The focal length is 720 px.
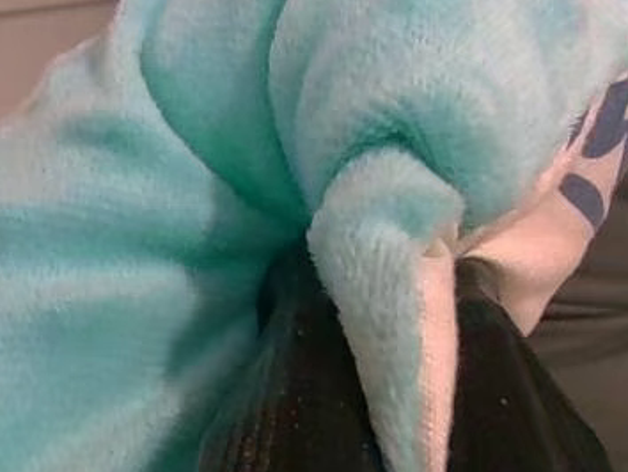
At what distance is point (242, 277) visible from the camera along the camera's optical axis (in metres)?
0.099

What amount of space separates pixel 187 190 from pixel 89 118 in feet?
0.056

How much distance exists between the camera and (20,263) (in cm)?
8.7

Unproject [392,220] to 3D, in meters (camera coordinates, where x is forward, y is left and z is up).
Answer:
(0.066, -0.007, 0.001)

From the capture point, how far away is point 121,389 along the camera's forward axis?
0.087 meters

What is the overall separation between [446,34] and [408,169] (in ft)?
0.053

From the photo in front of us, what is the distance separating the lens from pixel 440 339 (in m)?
0.065

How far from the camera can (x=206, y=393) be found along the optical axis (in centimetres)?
9.0

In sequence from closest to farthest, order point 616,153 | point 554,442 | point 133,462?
1. point 554,442
2. point 133,462
3. point 616,153

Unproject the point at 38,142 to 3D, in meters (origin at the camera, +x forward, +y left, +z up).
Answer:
(0.099, 0.038, 0.013)

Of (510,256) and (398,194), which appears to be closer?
(398,194)

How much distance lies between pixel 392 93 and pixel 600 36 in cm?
4.3

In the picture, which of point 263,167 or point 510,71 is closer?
point 510,71

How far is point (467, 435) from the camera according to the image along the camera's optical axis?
0.063 metres

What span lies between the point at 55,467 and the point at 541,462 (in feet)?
0.168

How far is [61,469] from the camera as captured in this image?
0.260ft

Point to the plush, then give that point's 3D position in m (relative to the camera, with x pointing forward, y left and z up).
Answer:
(384,242), at (0.065, -0.006, -0.001)

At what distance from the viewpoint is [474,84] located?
0.072 metres
